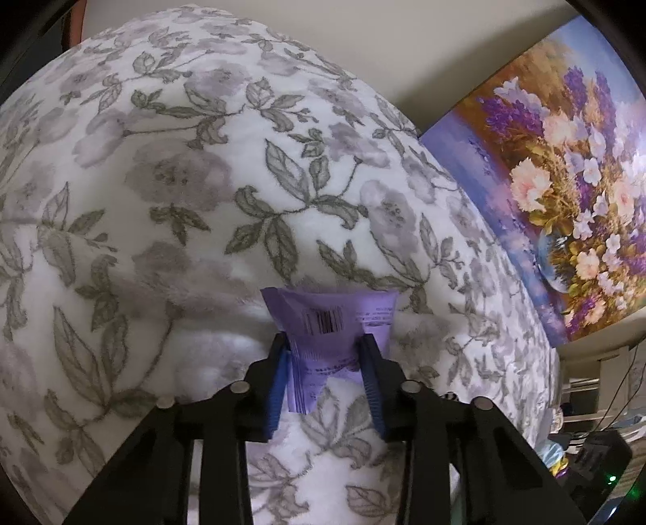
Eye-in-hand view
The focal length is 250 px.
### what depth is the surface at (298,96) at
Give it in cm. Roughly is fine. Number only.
19

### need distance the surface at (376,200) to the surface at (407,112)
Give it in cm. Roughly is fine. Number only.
23

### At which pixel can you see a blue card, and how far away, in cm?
not in frame

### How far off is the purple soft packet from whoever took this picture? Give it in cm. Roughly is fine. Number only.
12

